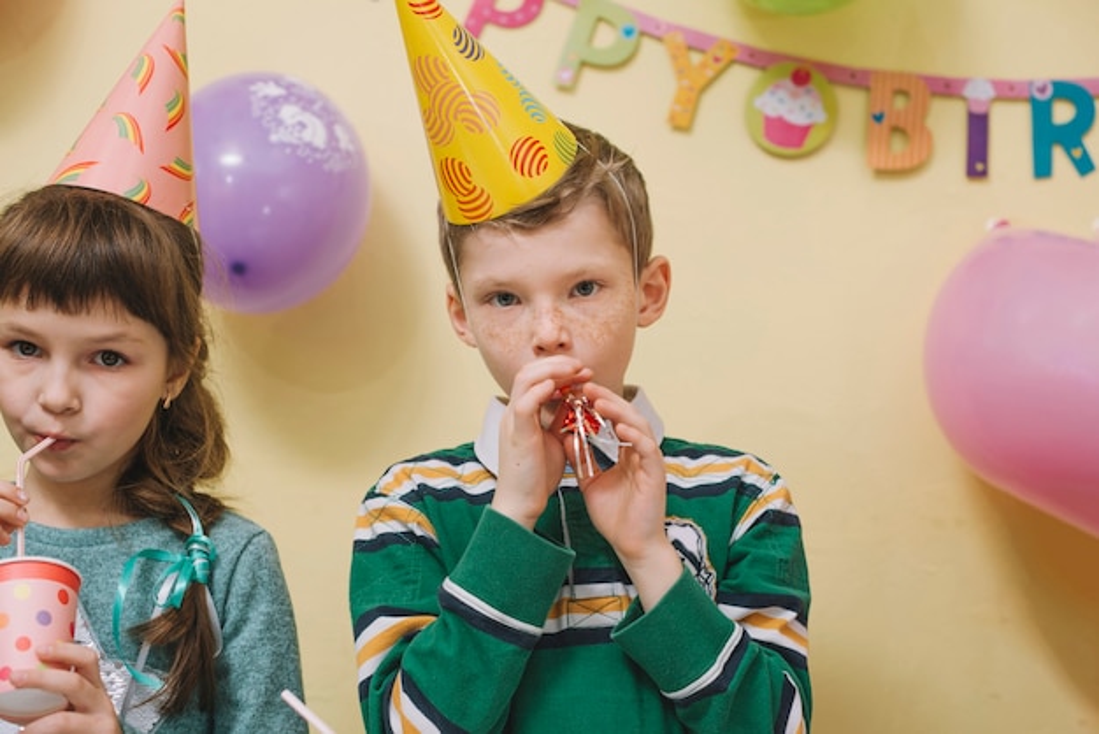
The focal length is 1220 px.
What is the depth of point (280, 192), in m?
1.570
